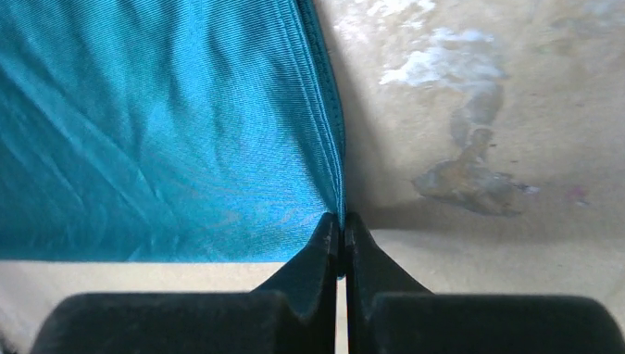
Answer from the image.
How far does the camera sit from the spot at column 313, row 241?
11.2 cm.
For my depth test, please say which of the spot at column 571, row 151 and the spot at column 387, row 156 is the farther object.
I'd go with the spot at column 387, row 156.
distance from camera to the spot at column 455, row 210?
Roughly 12.8 cm.
Depth of the spot at column 535, row 232 from the viewer?
It's 11.8 cm away.
What depth would a depth sensor at the camera report for the spot at column 583, row 96?
Around 9.3 cm.
I'd like the distance from the camera to the spot at column 462, row 127.
I'd estimate 11.3 cm.
